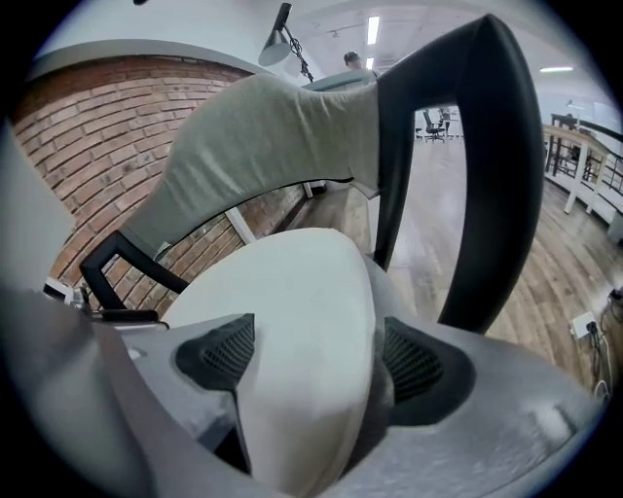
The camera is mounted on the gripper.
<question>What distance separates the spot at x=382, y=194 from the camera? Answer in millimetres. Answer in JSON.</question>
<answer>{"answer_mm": 155}</answer>
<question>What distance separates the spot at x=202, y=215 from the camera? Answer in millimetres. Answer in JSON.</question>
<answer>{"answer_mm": 292}</answer>
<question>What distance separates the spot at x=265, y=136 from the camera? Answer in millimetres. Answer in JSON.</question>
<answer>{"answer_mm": 234}</answer>
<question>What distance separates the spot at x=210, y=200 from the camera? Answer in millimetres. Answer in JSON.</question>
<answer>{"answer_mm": 288}</answer>
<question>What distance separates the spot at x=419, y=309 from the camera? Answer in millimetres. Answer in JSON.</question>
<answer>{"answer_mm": 486}</answer>
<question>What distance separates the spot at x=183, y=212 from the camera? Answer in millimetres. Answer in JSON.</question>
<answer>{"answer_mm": 264}</answer>
